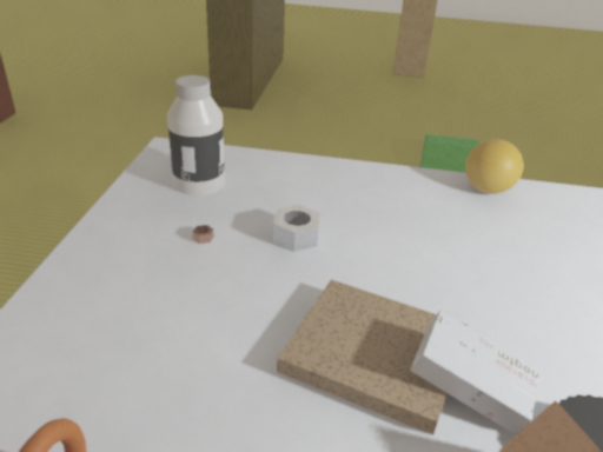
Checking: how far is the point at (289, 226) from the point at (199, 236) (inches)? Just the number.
3.0
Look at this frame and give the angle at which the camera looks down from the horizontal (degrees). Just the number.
34
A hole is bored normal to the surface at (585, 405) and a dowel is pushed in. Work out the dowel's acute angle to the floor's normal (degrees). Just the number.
0
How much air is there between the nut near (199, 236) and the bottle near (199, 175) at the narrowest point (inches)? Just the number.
2.5
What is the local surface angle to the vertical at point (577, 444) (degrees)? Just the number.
39
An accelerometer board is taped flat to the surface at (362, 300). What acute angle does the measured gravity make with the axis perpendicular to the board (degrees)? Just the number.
0
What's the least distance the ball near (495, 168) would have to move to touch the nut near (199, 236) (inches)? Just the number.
10.3
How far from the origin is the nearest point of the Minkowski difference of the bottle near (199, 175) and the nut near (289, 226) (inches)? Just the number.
3.4
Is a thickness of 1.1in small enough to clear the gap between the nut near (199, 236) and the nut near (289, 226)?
Yep.
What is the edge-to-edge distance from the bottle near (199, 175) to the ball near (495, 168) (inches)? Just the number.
9.6
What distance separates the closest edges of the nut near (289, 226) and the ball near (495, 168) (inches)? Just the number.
6.8
